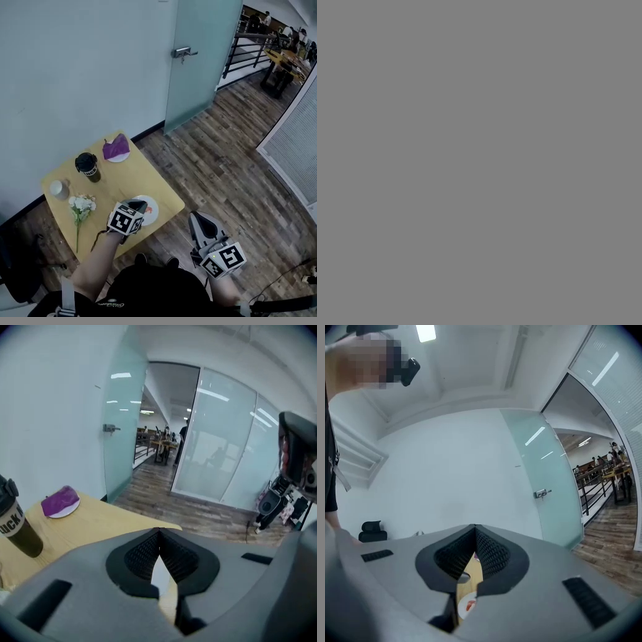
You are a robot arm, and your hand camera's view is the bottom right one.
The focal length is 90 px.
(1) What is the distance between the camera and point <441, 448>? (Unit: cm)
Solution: Approximately 110.3 centimeters
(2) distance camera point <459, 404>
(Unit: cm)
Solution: Approximately 146.9 centimeters
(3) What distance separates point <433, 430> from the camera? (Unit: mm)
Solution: Approximately 1139 millimeters
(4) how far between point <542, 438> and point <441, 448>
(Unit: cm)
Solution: Approximately 147.9 centimeters
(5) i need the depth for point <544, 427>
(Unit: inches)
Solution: Approximately 50.5 inches
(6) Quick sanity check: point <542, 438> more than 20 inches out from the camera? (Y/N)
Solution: Y
